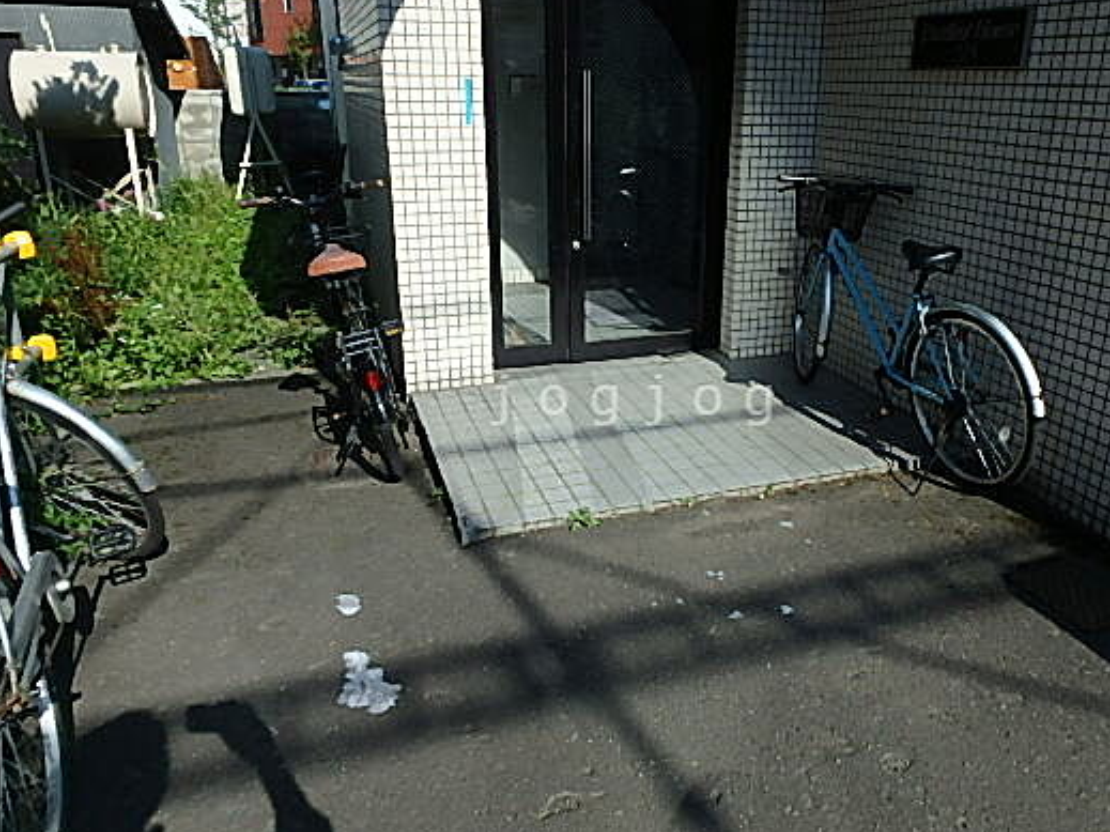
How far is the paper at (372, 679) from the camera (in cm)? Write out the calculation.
Edge pixels: (367, 652), (367, 713)
Physical size ≈ 14.8 cm
Apparent size = 713 - 652 = 61 px
Focal length ≈ 830 px
Depth = focal length × physical size / apparent size = 830 × 14.8 / 61 = 201.4 cm
